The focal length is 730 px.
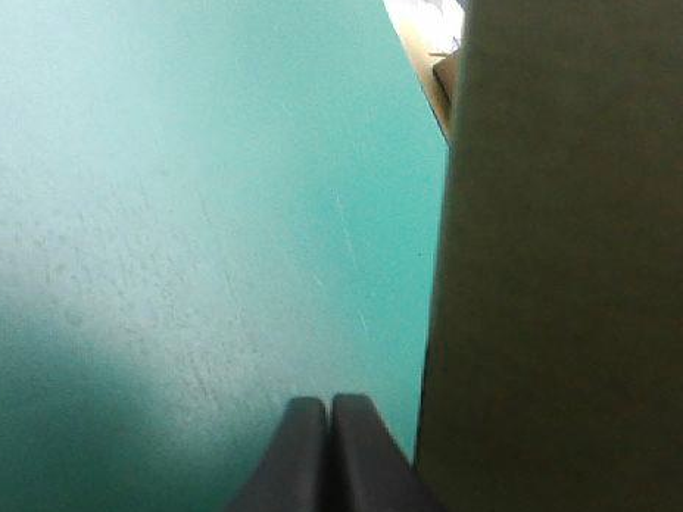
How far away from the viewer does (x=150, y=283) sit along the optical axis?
40.3 centimetres

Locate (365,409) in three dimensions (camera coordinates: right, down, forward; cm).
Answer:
(0.4, 2.3, 10.9)

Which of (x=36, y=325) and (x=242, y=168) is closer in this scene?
(x=36, y=325)

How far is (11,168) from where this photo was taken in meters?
0.358

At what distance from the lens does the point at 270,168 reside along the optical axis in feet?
1.816

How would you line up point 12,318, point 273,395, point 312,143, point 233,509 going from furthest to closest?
point 312,143
point 273,395
point 12,318
point 233,509

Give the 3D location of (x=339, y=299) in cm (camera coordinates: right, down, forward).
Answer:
(-0.2, 3.1, 52.1)

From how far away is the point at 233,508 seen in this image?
0.083m

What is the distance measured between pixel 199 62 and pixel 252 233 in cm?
14.4

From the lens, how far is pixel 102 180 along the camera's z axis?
0.406m

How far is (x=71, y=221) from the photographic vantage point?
0.375m

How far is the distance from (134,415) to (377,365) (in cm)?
20.2

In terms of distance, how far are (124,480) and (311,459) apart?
270 mm

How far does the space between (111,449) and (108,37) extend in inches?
10.58

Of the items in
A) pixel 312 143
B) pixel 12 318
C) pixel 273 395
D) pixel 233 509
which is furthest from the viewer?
pixel 312 143

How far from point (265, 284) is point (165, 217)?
8.6 centimetres

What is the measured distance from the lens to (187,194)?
46.2 cm

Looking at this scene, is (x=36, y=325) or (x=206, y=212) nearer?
(x=36, y=325)

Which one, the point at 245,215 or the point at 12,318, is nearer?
the point at 12,318

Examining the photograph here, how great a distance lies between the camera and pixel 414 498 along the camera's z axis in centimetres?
8.5

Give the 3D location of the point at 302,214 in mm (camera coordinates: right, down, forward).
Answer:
(-30, -32, 552)

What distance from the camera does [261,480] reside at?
8.8cm

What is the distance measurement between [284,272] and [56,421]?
216 millimetres
